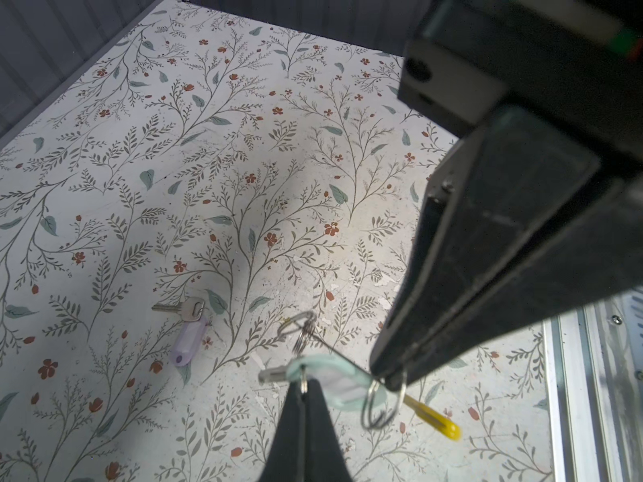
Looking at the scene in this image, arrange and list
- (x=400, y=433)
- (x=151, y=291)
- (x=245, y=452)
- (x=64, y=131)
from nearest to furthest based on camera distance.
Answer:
(x=245, y=452) < (x=400, y=433) < (x=151, y=291) < (x=64, y=131)

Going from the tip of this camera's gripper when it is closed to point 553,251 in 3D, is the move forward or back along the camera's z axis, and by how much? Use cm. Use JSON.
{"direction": "back", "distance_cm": 3.1}

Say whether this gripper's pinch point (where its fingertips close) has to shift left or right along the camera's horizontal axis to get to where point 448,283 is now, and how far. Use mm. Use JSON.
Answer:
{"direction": "right", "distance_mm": 40}

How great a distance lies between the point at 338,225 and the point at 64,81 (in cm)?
50.8

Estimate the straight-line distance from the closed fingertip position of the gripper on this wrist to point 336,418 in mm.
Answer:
189

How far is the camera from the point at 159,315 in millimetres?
270

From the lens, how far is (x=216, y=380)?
0.826ft

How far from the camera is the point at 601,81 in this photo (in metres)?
0.057

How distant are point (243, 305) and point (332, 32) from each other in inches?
22.09

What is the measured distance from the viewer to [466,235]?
2.70 inches

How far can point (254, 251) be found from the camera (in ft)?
1.028

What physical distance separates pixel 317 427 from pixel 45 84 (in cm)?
61.6

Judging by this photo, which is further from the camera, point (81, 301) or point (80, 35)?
point (80, 35)

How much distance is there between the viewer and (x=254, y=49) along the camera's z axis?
0.479 m

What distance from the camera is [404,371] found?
84 millimetres

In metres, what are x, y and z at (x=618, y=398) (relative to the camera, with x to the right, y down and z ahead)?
(0.293, 0.146, 0.290)

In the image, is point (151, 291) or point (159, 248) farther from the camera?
point (159, 248)

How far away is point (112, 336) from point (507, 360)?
0.402 meters

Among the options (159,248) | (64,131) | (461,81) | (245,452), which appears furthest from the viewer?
(64,131)

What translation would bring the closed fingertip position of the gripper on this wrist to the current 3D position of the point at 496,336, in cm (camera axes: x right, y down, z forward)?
(5.2, -2.8, -2.1)

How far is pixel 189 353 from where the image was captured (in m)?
0.253

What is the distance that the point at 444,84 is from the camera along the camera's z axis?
70 mm

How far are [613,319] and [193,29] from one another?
736 mm

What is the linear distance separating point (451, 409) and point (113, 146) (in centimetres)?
50.2

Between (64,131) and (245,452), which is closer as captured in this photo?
(245,452)

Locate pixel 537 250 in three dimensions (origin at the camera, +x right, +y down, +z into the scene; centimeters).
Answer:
(4.8, 0.2, 6.4)

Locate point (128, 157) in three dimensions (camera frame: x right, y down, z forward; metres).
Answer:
(-0.264, -0.106, 0.351)
